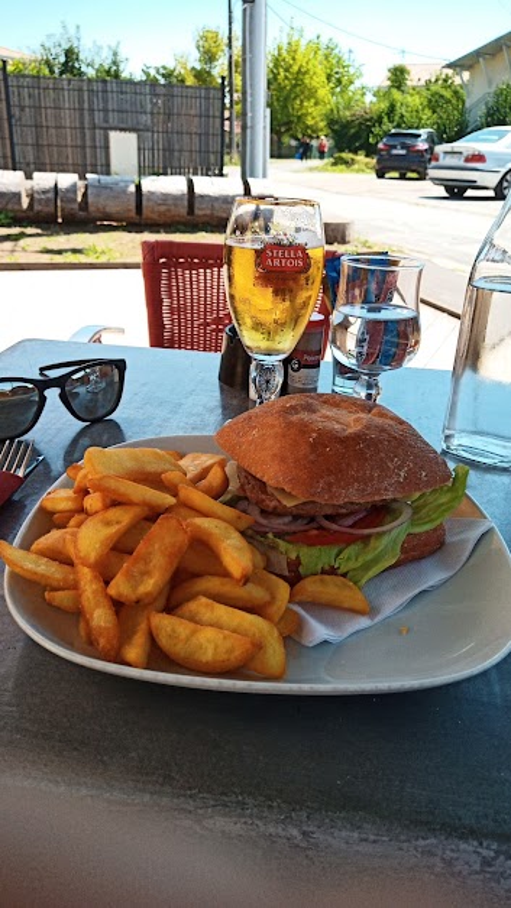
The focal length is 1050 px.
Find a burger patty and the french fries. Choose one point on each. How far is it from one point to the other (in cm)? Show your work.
Burger patty: pixel (298, 511), depth: about 55.1 cm
French fries: pixel (242, 626), depth: about 46.2 cm
Offset across the image: about 5.4 cm
Depth offset = 55.1 - 46.2 = 8.9 cm
Distance = sqrt(offset across the image^2 + depth offset^2) = sqrt(5.4^2 + 8.9^2) = 10.4 cm
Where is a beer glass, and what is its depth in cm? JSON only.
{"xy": [272, 281], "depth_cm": 66.1}
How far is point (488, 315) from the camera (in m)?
0.694
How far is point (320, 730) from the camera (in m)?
0.447
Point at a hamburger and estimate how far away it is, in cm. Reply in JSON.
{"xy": [338, 486], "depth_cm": 54.2}
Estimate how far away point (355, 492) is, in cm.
54.3
